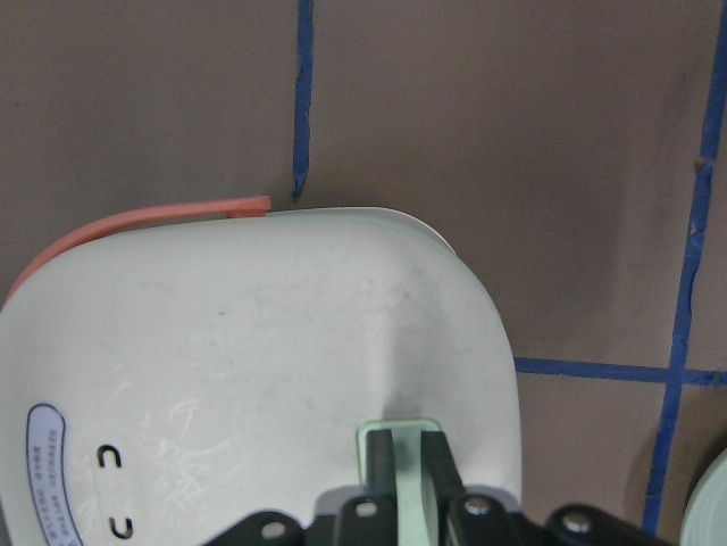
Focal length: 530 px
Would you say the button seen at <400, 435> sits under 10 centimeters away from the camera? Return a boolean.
false
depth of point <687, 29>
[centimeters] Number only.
30.0
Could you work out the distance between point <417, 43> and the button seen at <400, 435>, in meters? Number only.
0.243
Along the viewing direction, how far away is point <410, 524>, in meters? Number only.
0.164
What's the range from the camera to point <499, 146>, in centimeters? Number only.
32.1
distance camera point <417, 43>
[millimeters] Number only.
316
